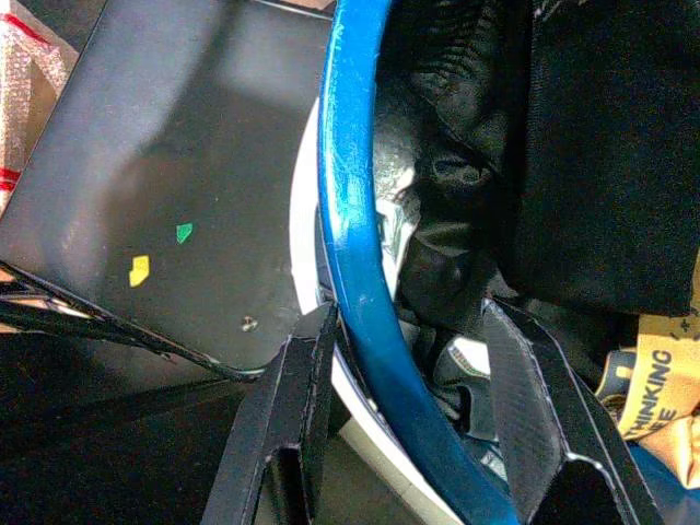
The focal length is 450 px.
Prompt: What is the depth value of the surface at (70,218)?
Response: I'd estimate 44.6 centimeters.

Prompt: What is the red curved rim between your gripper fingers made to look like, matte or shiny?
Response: The rim is blue, and it looks shiny.

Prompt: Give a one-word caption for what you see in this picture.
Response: Clutter

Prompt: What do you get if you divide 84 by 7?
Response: Dividing 84 by 7 gives 12.

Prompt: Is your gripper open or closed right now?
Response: Your gripper is open, with a clear gap between its two fingers.

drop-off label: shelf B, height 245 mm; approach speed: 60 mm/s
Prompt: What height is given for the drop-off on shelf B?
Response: 245 mm

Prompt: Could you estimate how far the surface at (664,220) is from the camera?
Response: The camera is 18.2 centimeters from the surface at (664,220).

